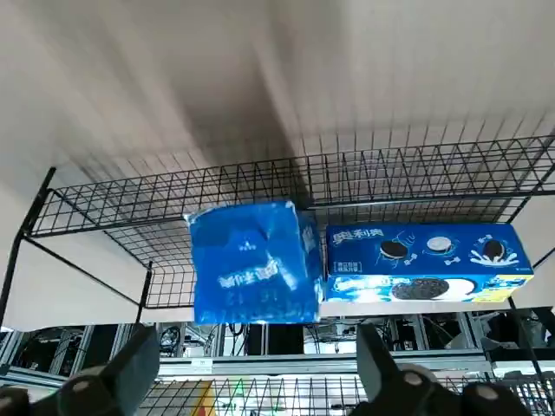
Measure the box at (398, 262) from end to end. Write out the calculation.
Real size ≈ 16.9 cm
Edges: (328, 262), (528, 262)
Size in the image = 528 − 328 = 200 px
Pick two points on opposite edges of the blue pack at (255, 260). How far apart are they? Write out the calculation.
Real size ≈ 7.3 cm
Edges: (251, 205), (260, 321)
Size in the image = √((260 − 251)² + (321 − 205)²) = 116 px
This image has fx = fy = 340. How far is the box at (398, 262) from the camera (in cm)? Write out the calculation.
Distance from the camera = focal length × real size / size in the image = 340 × 16.9 / 200 = 28.7 cm
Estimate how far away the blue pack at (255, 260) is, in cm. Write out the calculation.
Distance from the camera = focal length × real size / size in the image = 340 × 7.3 / 116 = 21.4 cm
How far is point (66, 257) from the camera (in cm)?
40.7
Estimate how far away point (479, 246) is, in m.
0.294
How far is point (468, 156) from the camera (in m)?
0.255
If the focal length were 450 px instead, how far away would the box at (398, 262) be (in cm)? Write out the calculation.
Distance from the camera = focal length × real size / size in the image = 450 × 16.9 / 200 = 38.0 cm
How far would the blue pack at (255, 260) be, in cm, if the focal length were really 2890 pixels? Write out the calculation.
Distance from the camera = focal length × real size / size in the image = 2890 × 7.3 / 116 = 181.9 cm
